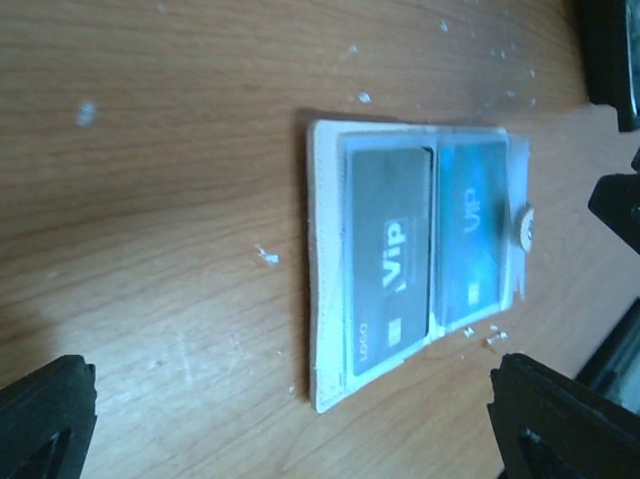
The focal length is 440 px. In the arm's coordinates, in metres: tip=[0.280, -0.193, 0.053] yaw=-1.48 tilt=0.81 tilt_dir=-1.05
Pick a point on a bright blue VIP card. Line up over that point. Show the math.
Bright blue VIP card: pixel (472, 169)
Spot straight below the gripper: (185, 329)
Error right in the picture ≈ 0.148 m
Error up in the picture ≈ 0.044 m
Picture right, in the arm's axes = (cos(yaw), sin(yaw)) = (cos(-1.48), sin(-1.48)) = (0.091, -0.996)
Picture up, in the arm's axes = (-sin(yaw), cos(yaw)) = (0.996, 0.091)
Move = error right · picture right + error up · picture up = 0.148 · (0.091, -0.996) + 0.044 · (0.996, 0.091) = (0.057, -0.143) m
Target = tip + move = (0.280, -0.193) + (0.057, -0.143) = (0.337, -0.336) m
Distance to move = √(0.057² + (-0.143)²) = 0.154 m
Already lined up (within 0.02 m)? 0.154 ≥ 0.02, so no
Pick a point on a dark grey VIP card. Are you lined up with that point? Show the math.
Dark grey VIP card: pixel (389, 180)
Spot straight below the gripper: (185, 329)
Error right in the picture ≈ 0.084 m
Error up in the picture ≈ 0.040 m
Picture right, in the arm's axes = (cos(yaw), sin(yaw)) = (cos(-1.48), sin(-1.48)) = (0.091, -0.996)
Picture up, in the arm's axes = (-sin(yaw), cos(yaw)) = (0.996, 0.091)
Move = error right · picture right + error up · picture up = 0.084 · (0.091, -0.996) + 0.040 · (0.996, 0.091) = (0.047, -0.080) m
Target = tip + move = (0.280, -0.193) + (0.047, -0.080) = (0.327, -0.273) m
Distance to move = √(0.047² + (-0.080)²) = 0.093 m
Lined up (within 0.02 m)? 0.093 ≥ 0.02, so no
